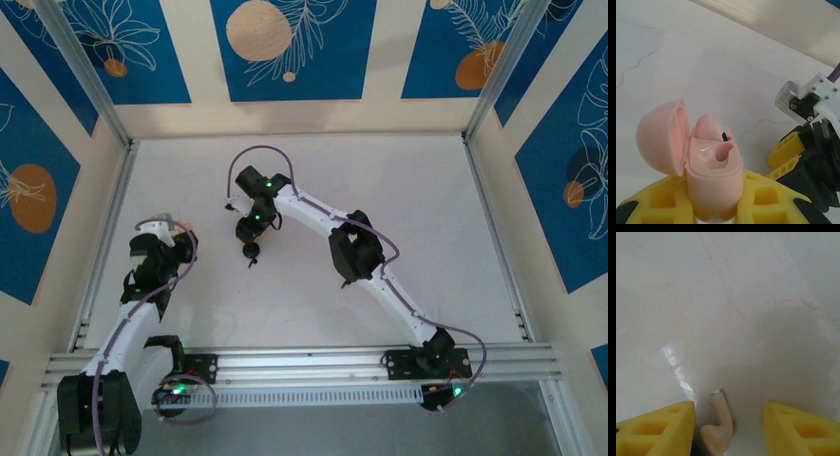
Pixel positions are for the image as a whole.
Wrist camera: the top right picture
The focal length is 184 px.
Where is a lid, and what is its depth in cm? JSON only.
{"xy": [659, 137], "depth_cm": 6.1}
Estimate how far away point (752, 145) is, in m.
0.27
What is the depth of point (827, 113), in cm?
16.8
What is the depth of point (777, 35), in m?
0.53
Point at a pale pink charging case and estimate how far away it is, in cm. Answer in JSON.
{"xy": [715, 177], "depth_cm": 5.6}
